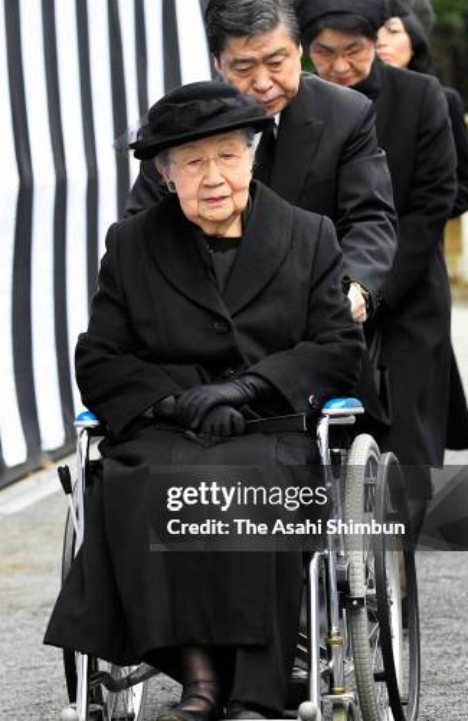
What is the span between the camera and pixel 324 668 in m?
9.97

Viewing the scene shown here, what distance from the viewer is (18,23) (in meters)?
19.5

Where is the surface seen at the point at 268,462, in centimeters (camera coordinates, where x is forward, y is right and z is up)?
(976, 8, -22)

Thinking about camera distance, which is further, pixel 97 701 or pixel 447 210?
pixel 447 210

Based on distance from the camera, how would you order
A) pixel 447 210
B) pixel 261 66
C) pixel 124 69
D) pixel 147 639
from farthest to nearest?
pixel 124 69, pixel 447 210, pixel 261 66, pixel 147 639

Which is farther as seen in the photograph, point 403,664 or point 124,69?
point 124,69

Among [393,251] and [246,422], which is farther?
[393,251]

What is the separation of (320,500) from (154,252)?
841 millimetres

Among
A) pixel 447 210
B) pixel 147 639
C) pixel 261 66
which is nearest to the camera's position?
pixel 147 639

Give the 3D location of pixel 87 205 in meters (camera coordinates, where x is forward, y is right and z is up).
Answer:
(21.81, -0.71, 0.75)

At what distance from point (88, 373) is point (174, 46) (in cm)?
1443

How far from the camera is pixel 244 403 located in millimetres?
10047

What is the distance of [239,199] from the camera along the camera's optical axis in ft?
33.9

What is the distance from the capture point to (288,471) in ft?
32.3

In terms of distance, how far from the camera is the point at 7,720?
38.4 feet

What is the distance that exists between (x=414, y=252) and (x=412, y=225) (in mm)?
86

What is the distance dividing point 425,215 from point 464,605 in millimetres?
1234

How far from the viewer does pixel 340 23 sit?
13430 mm

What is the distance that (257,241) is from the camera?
10391 millimetres

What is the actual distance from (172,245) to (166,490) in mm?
849

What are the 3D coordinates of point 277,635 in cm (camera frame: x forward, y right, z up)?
(955, 9, -58)

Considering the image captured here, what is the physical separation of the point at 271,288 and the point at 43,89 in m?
10.1

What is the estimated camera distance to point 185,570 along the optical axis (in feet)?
31.4
